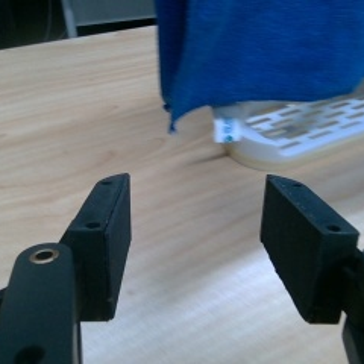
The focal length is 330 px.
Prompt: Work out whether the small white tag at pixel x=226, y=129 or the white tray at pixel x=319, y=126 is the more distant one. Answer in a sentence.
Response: When the small white tag at pixel x=226, y=129 and the white tray at pixel x=319, y=126 are compared by camera distance, the farther is the white tray.

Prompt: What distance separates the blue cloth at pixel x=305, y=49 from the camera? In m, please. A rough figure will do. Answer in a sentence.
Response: Seen from the camera, the blue cloth at pixel x=305, y=49 lies at a depth of 0.21 m.

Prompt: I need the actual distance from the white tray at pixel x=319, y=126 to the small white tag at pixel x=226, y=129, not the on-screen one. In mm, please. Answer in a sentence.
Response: The white tray at pixel x=319, y=126 and the small white tag at pixel x=226, y=129 sit about 88 mm from each other.

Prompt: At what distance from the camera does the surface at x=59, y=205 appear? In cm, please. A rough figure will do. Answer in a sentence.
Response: Along the camera's viewing axis, the surface at x=59, y=205 is 21 cm out.

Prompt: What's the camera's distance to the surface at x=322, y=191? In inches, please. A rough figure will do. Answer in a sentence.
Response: The surface at x=322, y=191 appears at a camera distance of 9 in.

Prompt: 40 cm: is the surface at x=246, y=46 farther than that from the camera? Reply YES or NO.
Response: NO

